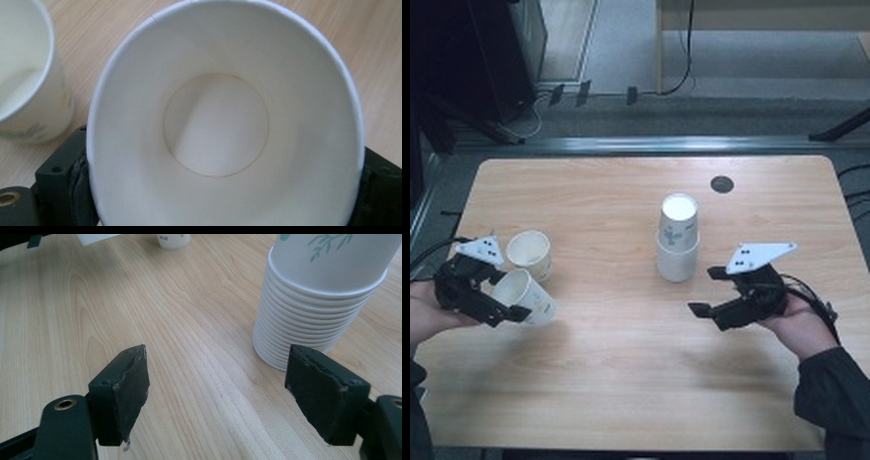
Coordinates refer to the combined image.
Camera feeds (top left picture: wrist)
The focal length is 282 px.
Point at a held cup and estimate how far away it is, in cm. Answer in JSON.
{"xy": [225, 141], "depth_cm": 13.0}
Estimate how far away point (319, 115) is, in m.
0.086
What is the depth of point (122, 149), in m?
0.093
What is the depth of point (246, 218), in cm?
9.6
